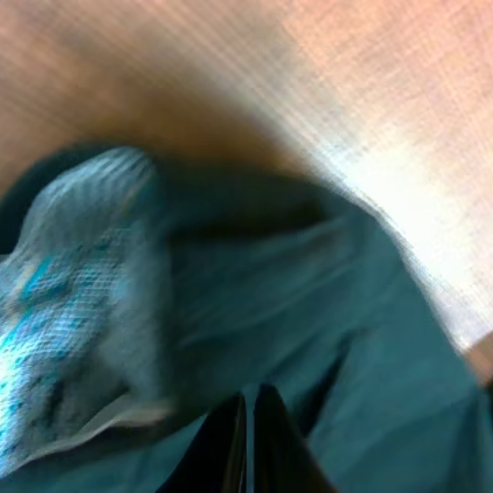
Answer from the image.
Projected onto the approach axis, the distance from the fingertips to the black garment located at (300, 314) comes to 42 mm.
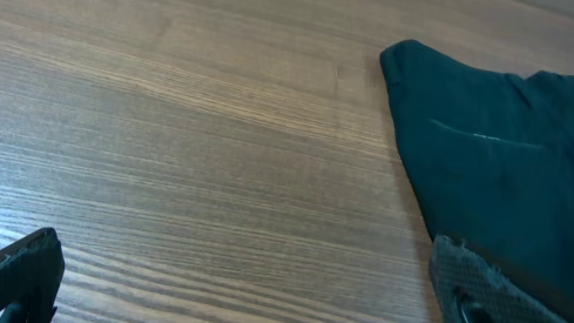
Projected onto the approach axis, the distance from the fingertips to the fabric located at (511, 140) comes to 222 mm.
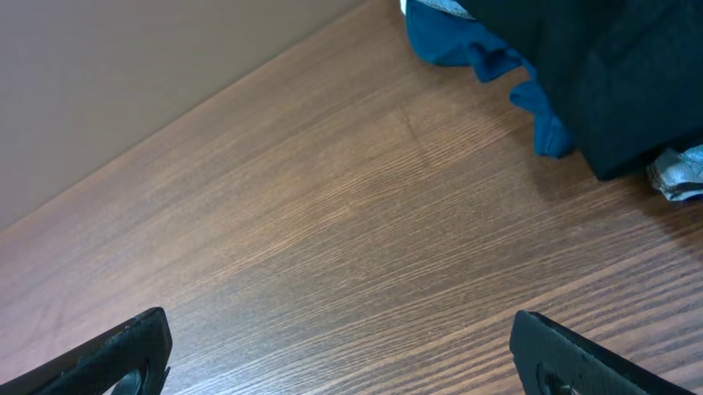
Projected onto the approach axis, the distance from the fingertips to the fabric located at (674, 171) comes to 98 mm.
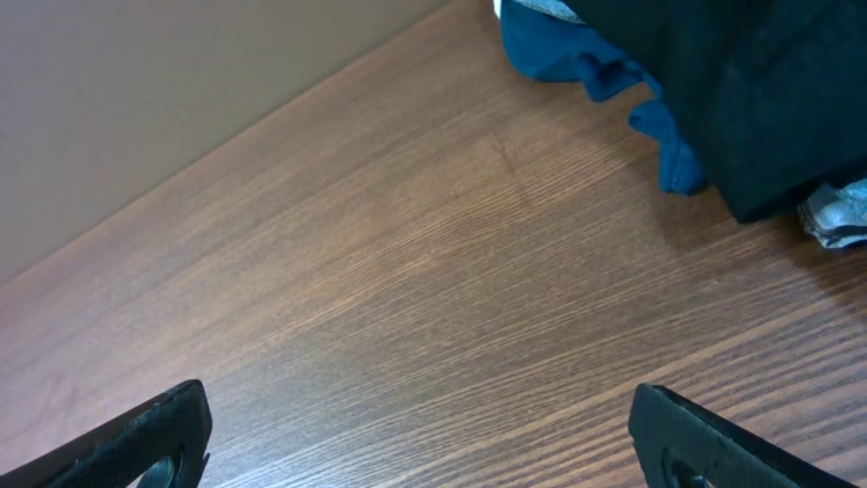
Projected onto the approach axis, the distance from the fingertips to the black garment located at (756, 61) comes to 135 mm.
